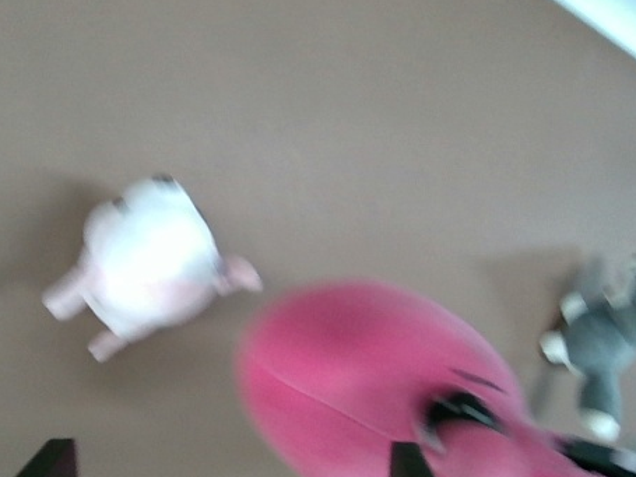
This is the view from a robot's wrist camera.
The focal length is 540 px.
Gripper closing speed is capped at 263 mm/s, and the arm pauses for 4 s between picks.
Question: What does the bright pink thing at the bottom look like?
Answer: A pink stuffed toy

Question: Estimate how much forward motion is left before the fingertips come level with the toy seen at (373, 397). (in cm) Leave out the unit.
Answer: 16.0

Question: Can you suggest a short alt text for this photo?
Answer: Blurry overhead view of soft toys

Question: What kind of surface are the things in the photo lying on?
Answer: They are lying on a plain, brownish-beige surface.

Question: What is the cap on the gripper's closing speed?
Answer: 263 mm/s

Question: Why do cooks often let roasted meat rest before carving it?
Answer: Resting helps the meat hold on to its juices when it is cut.

